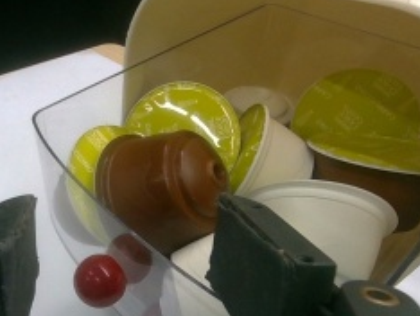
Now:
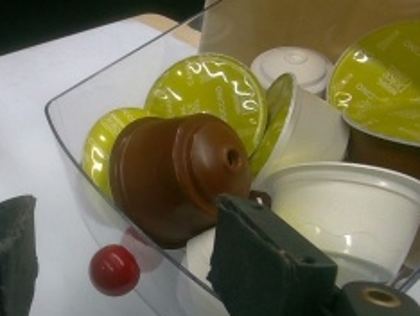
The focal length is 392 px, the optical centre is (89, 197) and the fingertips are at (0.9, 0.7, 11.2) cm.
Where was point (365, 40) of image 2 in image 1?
[322, 82]
